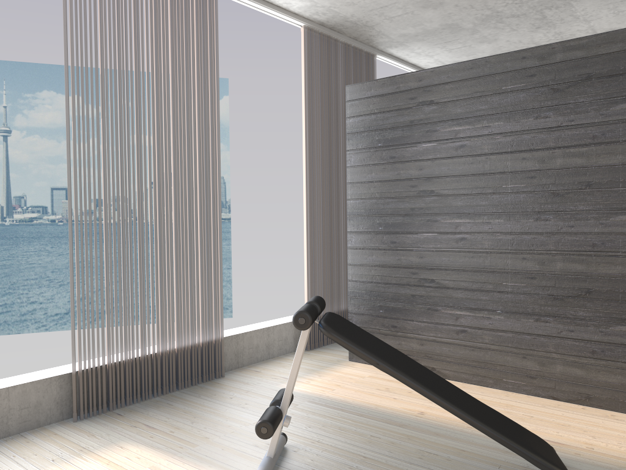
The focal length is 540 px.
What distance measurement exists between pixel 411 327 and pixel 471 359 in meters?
0.48

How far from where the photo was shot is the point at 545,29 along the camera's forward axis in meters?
4.79

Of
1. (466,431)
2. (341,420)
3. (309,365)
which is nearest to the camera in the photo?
(466,431)

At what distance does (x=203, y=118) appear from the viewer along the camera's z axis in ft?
12.3

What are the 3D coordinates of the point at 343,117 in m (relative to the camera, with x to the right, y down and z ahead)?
(0.28, -1.08, 4.97)

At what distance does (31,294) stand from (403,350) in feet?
99.7

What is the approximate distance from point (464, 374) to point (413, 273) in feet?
2.50

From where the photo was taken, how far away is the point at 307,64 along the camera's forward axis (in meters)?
4.55

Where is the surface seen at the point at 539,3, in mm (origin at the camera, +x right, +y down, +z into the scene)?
(1758, -1796, 4209)

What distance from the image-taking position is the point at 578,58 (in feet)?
10.3

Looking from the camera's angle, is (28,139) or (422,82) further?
(28,139)

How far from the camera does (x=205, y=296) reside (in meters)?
3.73

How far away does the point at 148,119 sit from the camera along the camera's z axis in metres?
3.38

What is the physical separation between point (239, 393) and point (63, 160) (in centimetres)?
3015

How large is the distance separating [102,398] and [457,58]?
4612 millimetres

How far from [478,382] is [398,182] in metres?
1.48

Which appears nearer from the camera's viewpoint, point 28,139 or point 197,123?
point 197,123

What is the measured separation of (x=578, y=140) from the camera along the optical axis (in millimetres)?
3154

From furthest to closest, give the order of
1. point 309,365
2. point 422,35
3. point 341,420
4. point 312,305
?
point 422,35, point 309,365, point 341,420, point 312,305

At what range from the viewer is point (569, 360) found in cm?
323

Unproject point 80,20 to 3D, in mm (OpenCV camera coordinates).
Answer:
(-1299, -1197, 3028)

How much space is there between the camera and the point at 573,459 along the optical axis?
2.48 meters

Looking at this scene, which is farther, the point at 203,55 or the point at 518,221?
the point at 203,55
